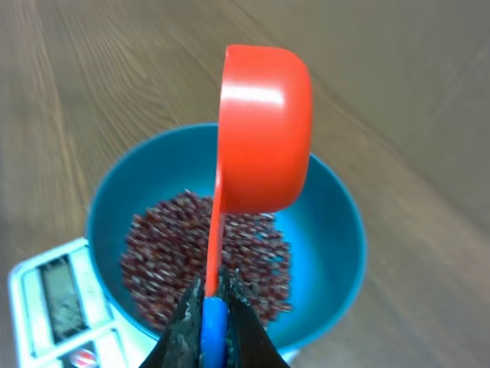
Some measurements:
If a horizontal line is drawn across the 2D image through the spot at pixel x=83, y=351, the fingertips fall above it.
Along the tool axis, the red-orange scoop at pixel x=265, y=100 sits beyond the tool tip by 1.1 in.
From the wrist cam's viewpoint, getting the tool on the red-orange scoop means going up.
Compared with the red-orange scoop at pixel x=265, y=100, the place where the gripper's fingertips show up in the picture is lower.
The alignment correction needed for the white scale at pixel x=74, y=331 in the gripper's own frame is 4.1 in to the left and 4.6 in down.
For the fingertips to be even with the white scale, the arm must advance 3.6 in.
